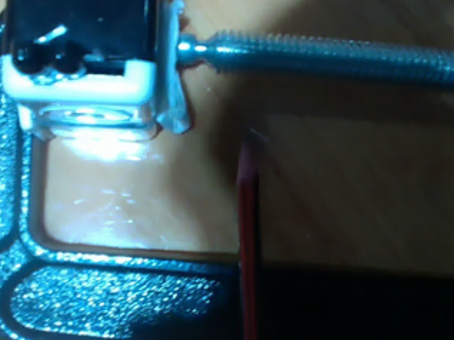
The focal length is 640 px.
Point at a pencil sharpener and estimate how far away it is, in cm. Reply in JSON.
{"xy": [80, 63], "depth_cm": 17.9}
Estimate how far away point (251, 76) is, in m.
0.266
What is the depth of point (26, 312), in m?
0.258
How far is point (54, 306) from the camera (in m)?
0.257
